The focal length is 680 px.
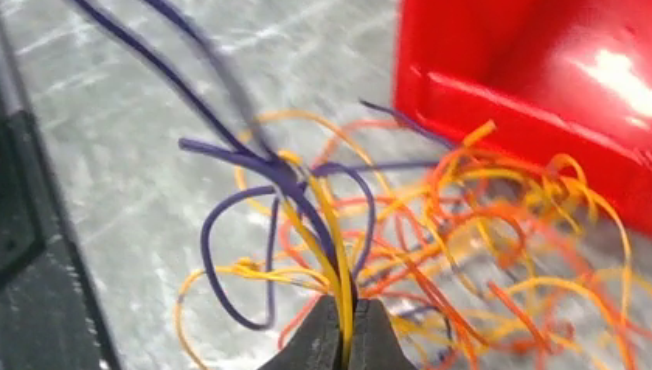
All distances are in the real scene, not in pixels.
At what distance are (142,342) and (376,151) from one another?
0.147 meters

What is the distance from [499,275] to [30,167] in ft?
0.981

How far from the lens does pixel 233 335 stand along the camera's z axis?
31.1 cm

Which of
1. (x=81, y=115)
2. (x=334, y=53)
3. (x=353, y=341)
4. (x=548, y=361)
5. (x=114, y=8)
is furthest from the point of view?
(x=114, y=8)

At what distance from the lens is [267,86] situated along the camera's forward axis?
1.218ft

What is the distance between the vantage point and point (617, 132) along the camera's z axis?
0.269m

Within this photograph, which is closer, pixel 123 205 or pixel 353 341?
pixel 353 341

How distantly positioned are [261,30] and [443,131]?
163 millimetres

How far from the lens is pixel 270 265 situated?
319 mm

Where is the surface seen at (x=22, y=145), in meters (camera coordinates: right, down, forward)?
(-0.188, -0.024, 0.437)

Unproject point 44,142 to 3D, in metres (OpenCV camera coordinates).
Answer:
(-0.175, -0.026, 0.436)

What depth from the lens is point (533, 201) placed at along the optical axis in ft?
0.884

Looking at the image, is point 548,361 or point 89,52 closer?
point 548,361

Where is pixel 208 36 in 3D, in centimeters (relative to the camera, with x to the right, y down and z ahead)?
(-6.8, -8.7, 41.0)

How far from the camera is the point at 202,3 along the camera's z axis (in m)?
0.427

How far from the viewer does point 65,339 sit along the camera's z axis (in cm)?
35.3

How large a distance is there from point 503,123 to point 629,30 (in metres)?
0.087

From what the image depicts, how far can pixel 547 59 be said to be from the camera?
0.299 metres

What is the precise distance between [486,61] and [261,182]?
0.409 ft

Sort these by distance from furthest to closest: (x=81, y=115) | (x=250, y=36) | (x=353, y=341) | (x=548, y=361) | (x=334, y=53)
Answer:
(x=81, y=115), (x=250, y=36), (x=334, y=53), (x=548, y=361), (x=353, y=341)

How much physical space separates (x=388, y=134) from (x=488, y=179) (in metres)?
0.059

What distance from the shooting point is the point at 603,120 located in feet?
0.899

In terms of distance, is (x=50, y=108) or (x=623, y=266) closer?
(x=623, y=266)
